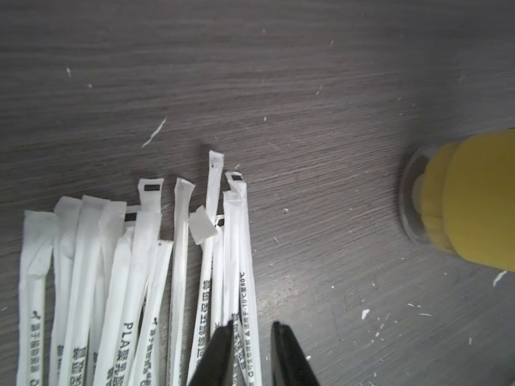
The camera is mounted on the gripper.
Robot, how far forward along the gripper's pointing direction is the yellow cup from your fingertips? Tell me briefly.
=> Still 95 millimetres.
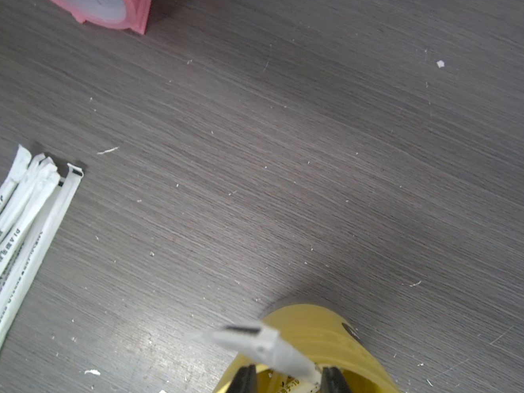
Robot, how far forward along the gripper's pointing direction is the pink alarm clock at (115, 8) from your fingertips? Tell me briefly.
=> Still 249 millimetres.
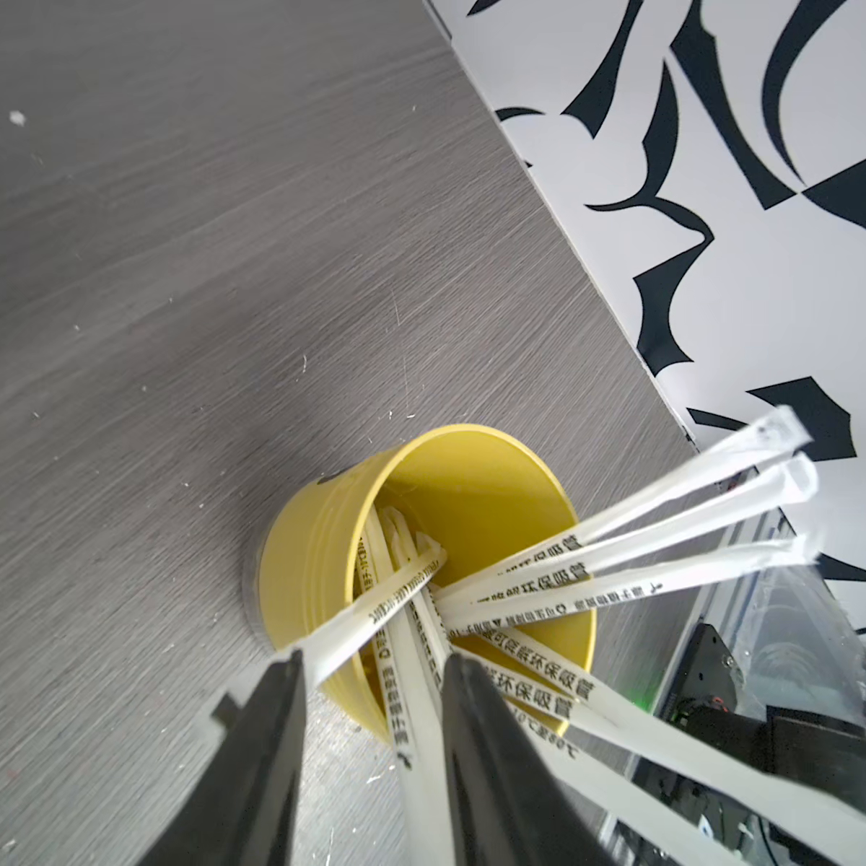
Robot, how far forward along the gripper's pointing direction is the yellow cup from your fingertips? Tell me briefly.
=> Still 123 millimetres.
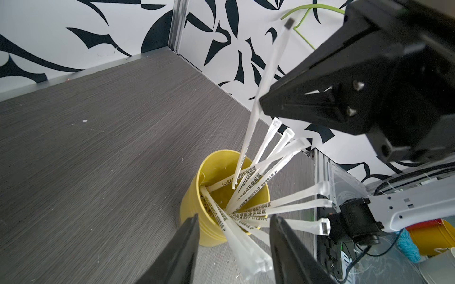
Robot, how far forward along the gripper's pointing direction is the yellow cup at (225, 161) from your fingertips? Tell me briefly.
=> Still 160 millimetres.
